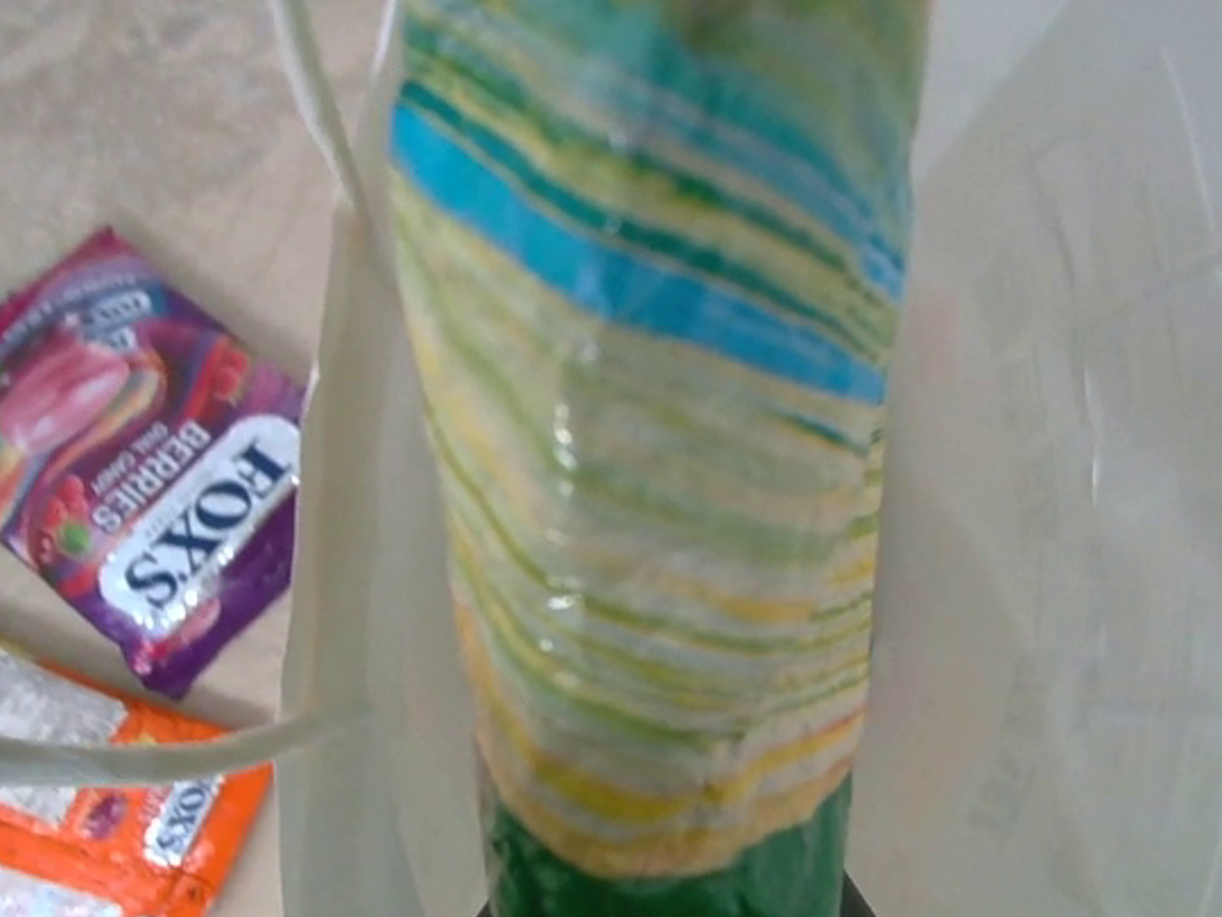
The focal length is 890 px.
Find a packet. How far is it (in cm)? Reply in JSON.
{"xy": [125, 447], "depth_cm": 34.7}
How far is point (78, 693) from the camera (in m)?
0.347
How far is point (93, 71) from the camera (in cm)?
39.5
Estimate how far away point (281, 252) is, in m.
0.391
